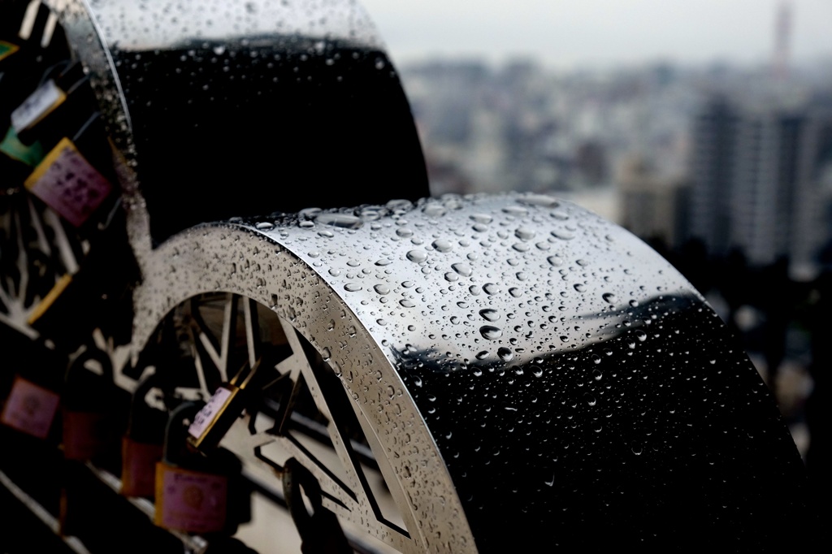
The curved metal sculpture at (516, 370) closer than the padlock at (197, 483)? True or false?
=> True.
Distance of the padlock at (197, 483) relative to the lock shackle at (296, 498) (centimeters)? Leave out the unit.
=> 9.6
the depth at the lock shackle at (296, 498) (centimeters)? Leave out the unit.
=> 49.7
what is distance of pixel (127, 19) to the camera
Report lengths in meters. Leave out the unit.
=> 0.603
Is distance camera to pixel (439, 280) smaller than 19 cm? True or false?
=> False.
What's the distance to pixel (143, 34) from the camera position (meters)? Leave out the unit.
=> 0.600
